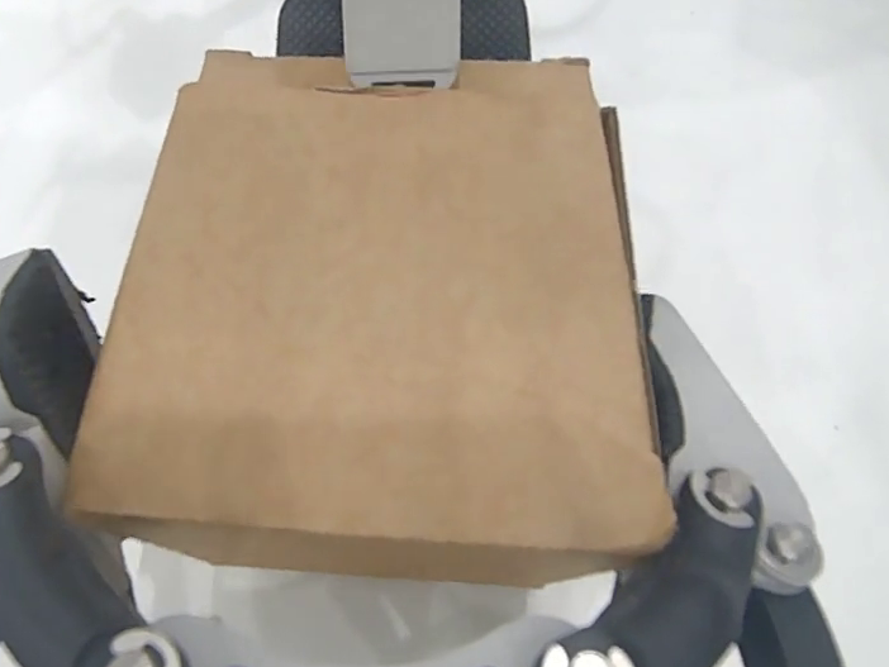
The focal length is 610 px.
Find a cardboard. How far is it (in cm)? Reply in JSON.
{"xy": [375, 344], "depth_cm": 8.7}
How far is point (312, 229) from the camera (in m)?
0.10
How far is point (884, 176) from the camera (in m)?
0.20
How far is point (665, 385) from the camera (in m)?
0.10
